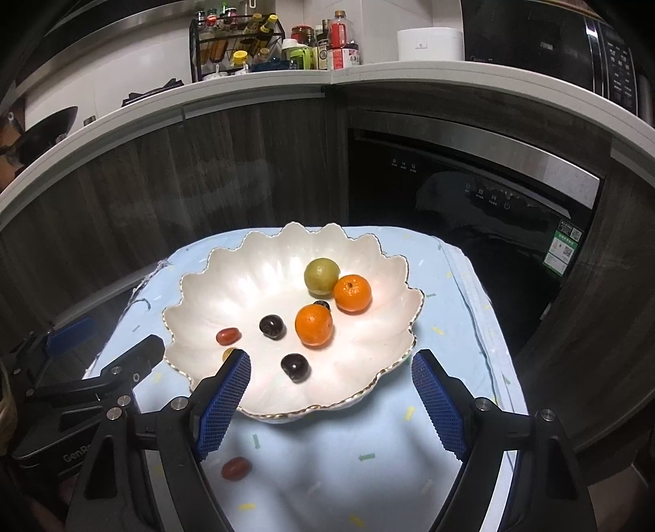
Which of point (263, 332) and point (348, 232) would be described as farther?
point (348, 232)

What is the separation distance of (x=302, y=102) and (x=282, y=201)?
27.9 cm

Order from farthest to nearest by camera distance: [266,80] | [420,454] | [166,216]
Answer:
[166,216] > [266,80] > [420,454]

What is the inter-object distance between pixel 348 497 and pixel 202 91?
0.676 m

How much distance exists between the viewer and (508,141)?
27.0 cm

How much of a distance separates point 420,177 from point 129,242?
679mm

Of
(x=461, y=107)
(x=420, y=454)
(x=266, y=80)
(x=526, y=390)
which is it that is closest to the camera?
(x=420, y=454)

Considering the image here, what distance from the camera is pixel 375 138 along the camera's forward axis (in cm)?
52.5

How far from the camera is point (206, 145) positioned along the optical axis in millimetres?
454

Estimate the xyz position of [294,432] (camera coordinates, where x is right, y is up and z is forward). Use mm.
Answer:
(-33, -141, 207)

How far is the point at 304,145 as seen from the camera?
0.593 metres

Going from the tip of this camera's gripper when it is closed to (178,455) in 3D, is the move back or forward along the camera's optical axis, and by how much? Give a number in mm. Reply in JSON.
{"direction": "back", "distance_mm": 80}

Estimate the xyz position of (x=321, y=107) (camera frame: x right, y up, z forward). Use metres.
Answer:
(-0.023, 0.465, 0.550)

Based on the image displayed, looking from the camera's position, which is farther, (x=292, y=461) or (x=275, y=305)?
(x=275, y=305)

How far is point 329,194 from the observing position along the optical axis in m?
0.727

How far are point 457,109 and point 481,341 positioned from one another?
1.249 feet

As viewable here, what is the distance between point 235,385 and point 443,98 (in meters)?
0.505

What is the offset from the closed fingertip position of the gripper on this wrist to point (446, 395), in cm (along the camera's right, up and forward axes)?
(4.2, -0.5, -5.0)

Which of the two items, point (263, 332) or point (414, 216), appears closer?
point (263, 332)

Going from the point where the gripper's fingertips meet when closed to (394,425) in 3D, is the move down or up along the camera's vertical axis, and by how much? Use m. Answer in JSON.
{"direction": "down", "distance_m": 0.098}

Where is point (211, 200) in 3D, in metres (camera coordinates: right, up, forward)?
(-0.288, 0.200, 0.539)

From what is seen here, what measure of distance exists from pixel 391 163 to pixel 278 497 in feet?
2.011

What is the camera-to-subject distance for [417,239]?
426 millimetres

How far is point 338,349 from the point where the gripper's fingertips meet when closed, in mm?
149

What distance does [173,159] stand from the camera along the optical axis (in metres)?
0.429

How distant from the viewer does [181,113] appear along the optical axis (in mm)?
377

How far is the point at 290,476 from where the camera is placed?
17.2cm
